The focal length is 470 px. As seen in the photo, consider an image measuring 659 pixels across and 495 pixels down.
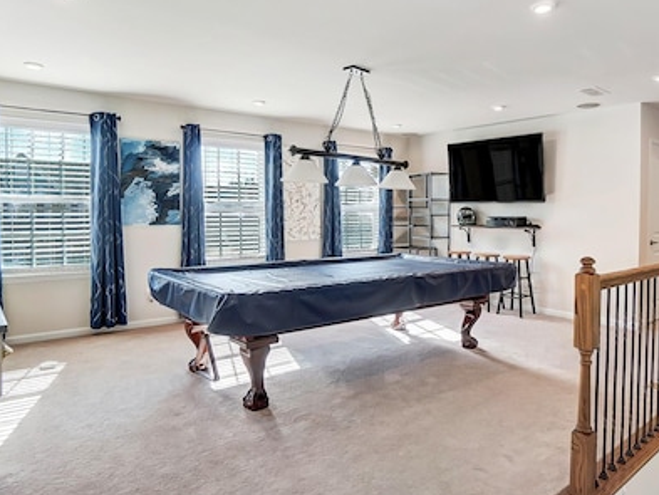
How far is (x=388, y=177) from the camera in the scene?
4304 millimetres

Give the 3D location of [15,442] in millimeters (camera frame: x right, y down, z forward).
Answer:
(-1724, 1073, 2871)

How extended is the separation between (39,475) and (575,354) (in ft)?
12.9

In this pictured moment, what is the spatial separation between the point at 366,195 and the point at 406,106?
2.14m

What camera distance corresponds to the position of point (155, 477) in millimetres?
2440

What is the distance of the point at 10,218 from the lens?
4.88m

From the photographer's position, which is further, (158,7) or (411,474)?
(158,7)

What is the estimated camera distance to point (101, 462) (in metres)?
2.61

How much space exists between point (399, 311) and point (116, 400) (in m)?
2.07

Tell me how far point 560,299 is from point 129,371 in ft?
15.7

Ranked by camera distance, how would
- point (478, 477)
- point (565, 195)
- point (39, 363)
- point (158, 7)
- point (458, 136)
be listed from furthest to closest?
point (458, 136) > point (565, 195) > point (39, 363) > point (158, 7) > point (478, 477)

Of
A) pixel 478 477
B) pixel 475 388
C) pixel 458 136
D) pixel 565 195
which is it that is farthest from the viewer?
pixel 458 136

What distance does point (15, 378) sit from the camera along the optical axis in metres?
3.90

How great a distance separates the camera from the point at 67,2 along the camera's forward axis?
282cm

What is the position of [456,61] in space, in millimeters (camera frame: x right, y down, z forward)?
(1024, -1486, 3637)

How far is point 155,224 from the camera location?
5.47m

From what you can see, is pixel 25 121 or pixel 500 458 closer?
pixel 500 458

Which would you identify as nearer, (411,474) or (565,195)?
(411,474)

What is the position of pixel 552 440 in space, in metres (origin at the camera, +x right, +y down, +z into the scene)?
(1.26, 1.08, 2.60)

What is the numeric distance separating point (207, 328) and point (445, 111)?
12.9 ft

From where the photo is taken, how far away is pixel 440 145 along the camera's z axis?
23.5ft

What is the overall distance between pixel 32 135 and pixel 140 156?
38.0 inches

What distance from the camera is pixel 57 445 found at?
2810mm
